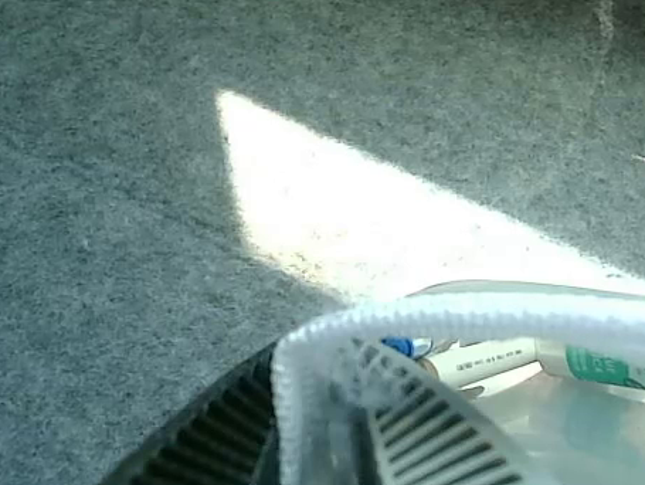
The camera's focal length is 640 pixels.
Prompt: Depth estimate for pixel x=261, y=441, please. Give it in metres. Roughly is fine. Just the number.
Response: 0.10

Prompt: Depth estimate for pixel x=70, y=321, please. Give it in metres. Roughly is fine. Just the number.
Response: 0.25

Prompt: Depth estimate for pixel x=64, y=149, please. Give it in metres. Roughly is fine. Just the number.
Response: 0.27

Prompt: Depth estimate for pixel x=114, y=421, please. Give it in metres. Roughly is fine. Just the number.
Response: 0.23

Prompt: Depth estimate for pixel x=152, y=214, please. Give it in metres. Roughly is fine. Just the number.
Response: 0.26

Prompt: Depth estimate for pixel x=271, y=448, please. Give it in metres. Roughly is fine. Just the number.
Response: 0.10

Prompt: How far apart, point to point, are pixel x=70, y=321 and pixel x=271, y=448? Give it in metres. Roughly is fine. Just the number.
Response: 0.17

